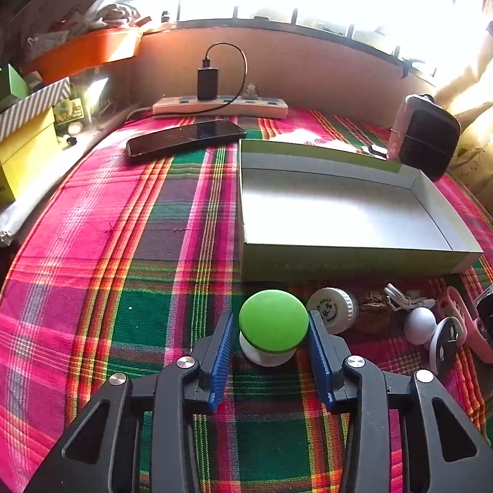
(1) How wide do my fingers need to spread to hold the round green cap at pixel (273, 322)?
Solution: 3 cm.
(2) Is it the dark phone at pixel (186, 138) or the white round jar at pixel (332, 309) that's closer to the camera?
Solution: The white round jar.
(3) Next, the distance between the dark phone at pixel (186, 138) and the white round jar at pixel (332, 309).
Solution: 26 cm.
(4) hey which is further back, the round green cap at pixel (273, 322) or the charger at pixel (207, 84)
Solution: The charger.
